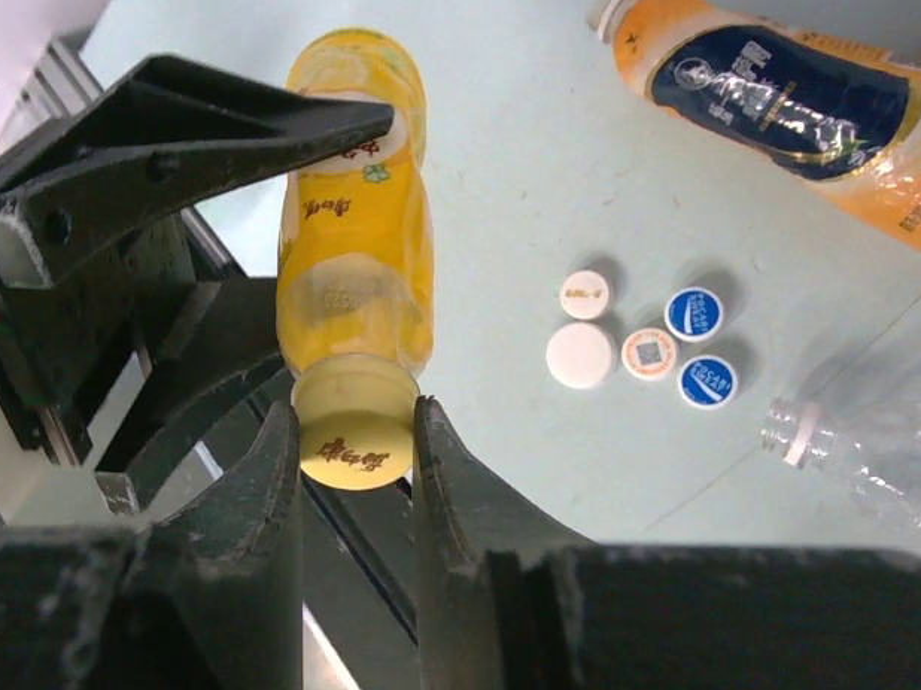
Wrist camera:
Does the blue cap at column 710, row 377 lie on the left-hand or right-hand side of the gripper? right
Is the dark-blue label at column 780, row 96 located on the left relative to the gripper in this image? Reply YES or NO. NO
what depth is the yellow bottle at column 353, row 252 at 16.9 cm
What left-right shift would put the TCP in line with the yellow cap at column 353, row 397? 0.2 cm left
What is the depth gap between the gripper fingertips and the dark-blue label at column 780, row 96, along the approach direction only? 19.1 cm
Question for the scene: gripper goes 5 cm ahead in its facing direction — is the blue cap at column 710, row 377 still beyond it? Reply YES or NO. YES
